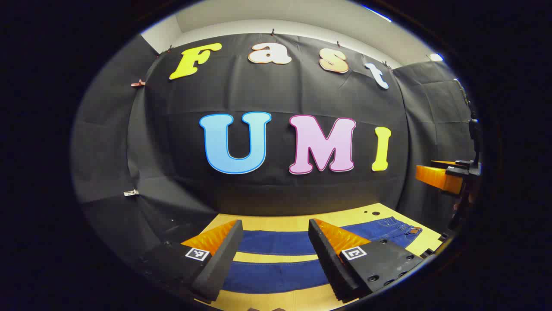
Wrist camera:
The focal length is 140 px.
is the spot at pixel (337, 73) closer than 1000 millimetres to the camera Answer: yep
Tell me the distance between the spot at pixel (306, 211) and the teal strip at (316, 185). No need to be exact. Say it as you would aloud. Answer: not in the image
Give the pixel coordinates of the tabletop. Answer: (276, 223)
